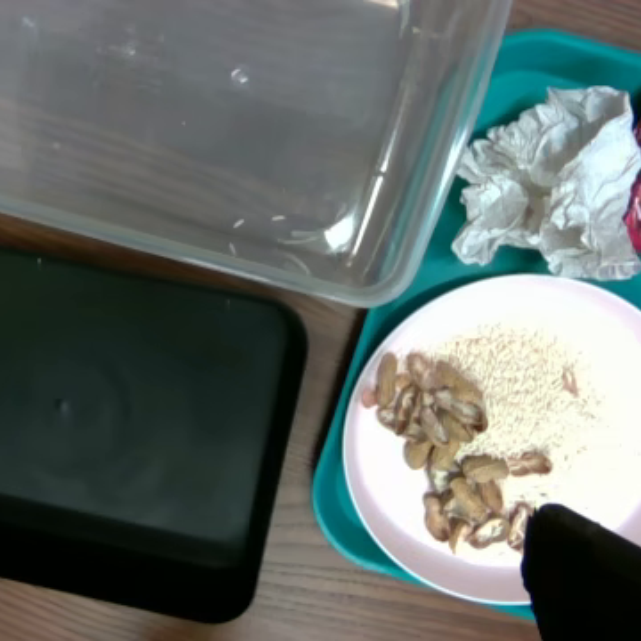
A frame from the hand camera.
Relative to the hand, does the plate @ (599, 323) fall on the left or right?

Right

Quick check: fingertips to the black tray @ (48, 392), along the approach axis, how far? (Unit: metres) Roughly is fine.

0.22 metres

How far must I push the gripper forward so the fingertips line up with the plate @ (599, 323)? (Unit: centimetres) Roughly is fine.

20 centimetres

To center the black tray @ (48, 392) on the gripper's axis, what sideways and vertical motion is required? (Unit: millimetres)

Left 121 millimetres, down 118 millimetres

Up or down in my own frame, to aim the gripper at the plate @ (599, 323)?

Down

